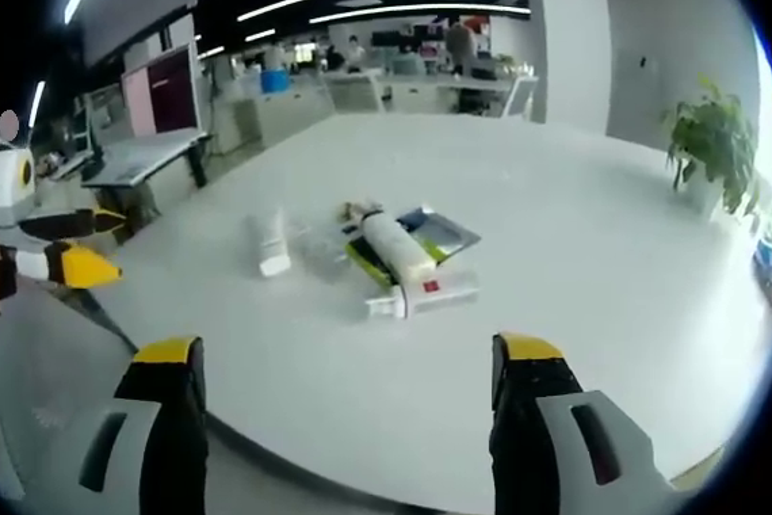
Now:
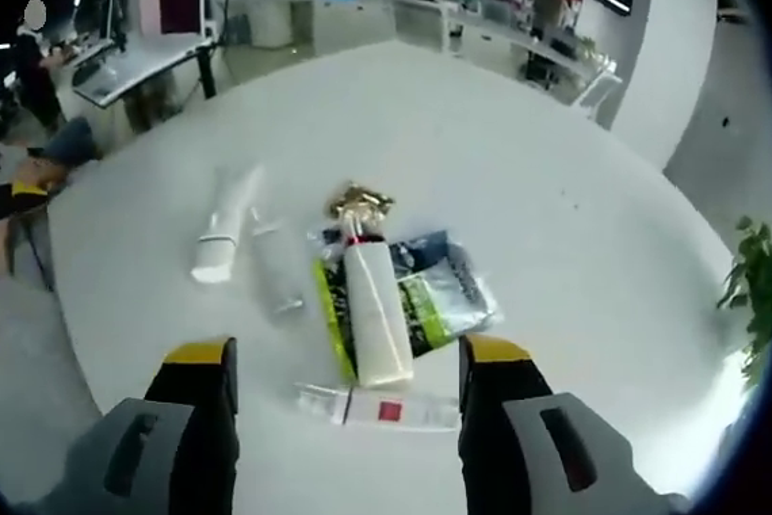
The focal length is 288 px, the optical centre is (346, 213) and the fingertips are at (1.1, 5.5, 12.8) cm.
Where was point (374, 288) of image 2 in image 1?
[389, 229]
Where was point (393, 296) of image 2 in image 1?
[404, 233]
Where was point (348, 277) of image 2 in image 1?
[368, 234]
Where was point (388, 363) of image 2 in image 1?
[416, 259]
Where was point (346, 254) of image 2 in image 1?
[362, 228]
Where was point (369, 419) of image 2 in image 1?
[420, 295]
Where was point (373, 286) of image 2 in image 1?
[387, 228]
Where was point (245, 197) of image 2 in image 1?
[279, 222]
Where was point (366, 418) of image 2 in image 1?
[418, 295]
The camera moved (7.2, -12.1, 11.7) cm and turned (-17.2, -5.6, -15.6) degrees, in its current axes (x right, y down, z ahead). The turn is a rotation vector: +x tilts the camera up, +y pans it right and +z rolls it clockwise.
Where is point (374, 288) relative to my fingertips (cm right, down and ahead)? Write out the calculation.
In image 1: (389, 229)
Lens distortion: small
Without the rotation = (389, 229) rotated by (17.2, 5.6, 15.6) degrees = (425, 157)
Disparity in y = 157 − 288 = -131 px
Pixels from centre = 157 − 213 = -56 px
Depth = (focal length × move down − pixels from centre × move ahead) / disparity = (288 × (-12.1) − (-56) × 11.7) / (-131) = (-3484.8 − (-655.2)) / (-131) = -2829.6 / (-131) = 21.6 cm
Right of the camera ≈ 2.1 cm
Down from the camera ≈ 5.8 cm
From the fingertips = (right, down, depth) − fingertips = (2.1, 5.8, 21.6) − (1.1, 5.5, 12.8) = (1.0, 0.3, 8.8) cm
Is that point where the fingertips would close? no
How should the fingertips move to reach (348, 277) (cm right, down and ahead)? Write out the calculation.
In image 1: (368, 234)
Lens distortion: small
Without the rotation = (368, 234) rotated by (17.2, 5.6, 15.6) degrees = (403, 156)
Disparity in y = 156 − 277 = -121 px
Pixels from centre = 156 − 213 = -57 px
Depth = (focal length × move down − pixels from centre × move ahead) / disparity = (288 × (-12.1) − (-57) × 11.7) / (-121) = (-3484.8 − (-666.9)) / (-121) = -2817.9 / (-121) = 23.3 cm
Right of the camera = (x − centre x) × depth / focal length = (348 − 346) × 23.3 / 288 = 0.2 cm
Down from the camera = (y − centre y) × depth / focal length = (277 − 213) × 23.3 / 288 = 5.2 cm
From the fingertips = (right, down, depth) − fingertips = (0.2, 5.2, 23.3) − (1.1, 5.5, 12.8) = (-0.9, -0.3, 10.5) cm
Is that point where the fingertips would close? no
